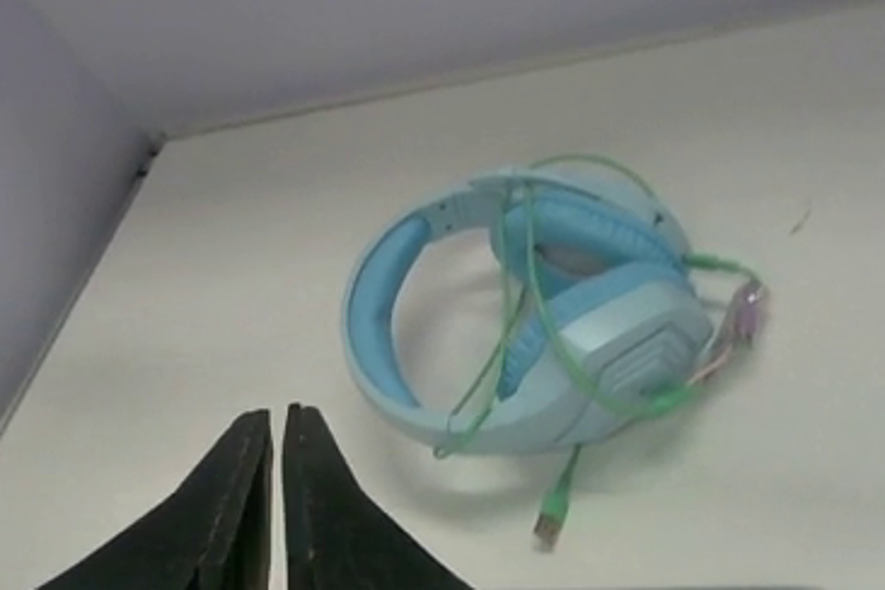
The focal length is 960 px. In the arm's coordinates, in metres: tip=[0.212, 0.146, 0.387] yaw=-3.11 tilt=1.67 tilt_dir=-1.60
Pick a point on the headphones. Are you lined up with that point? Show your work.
Headphones: pixel (610, 342)
Going straight down, the gripper lands: below the picture
Error right in the picture ≈ 0.015 m
Error up in the picture ≈ 0.238 m
Picture right, in the arm's axes = (cos(yaw), sin(yaw)) = (cos(-3.11), sin(-3.11)) = (-1.000, -0.032)
Picture up, in the arm's axes = (-sin(yaw), cos(yaw)) = (0.032, -1.000)
Move = error right * picture right + error up * picture up = 0.015 * (-1.000, -0.032) + 0.238 * (0.032, -1.000) = (-0.007, -0.238) m
Target = tip + move = (0.212, 0.146) + (-0.007, -0.238) = (0.205, -0.092) m
Length of the move = sqrt((-0.007)^2 + (-0.238)^2) = 0.238 m
Lined up (within 0.02 m)? 0.238 >= 0.02, so no
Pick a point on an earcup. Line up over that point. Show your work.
Earcup: pixel (615, 281)
Going straight down, the gripper lands: below the picture
Error right in the picture ≈ 0.028 m
Error up in the picture ≈ 0.272 m
Picture right, in the arm's axes = (cos(yaw), sin(yaw)) = (cos(-3.11), sin(-3.11)) = (-1.000, -0.032)
Picture up, in the arm's axes = (-sin(yaw), cos(yaw)) = (0.032, -1.000)
Move = error right * picture right + error up * picture up = 0.028 * (-1.000, -0.032) + 0.272 * (0.032, -1.000) = (-0.019, -0.273) m
Target = tip + move = (0.212, 0.146) + (-0.019, -0.273) = (0.193, -0.127) m
Length of the move = sqrt((-0.019)^2 + (-0.273)^2) = 0.274 m
Lined up before moving (within 0.02 m)? 0.274 >= 0.02, so no
